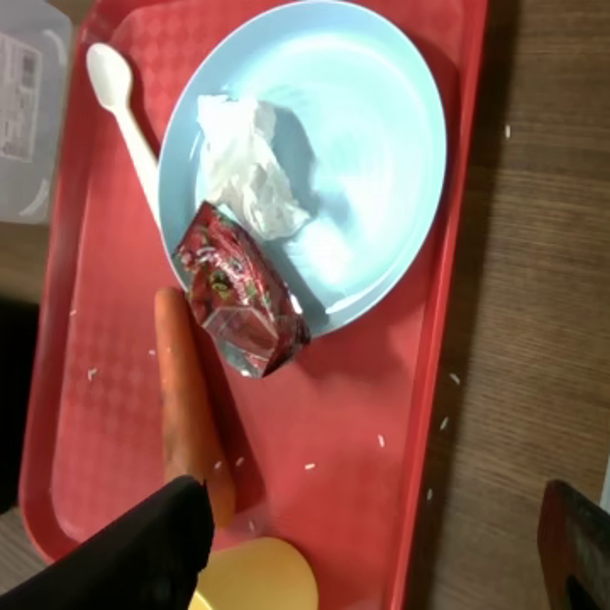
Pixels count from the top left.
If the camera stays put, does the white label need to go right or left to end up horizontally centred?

right

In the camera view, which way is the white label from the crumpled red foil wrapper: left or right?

left

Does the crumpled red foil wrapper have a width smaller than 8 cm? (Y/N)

Y

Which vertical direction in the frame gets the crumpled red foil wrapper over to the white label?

up

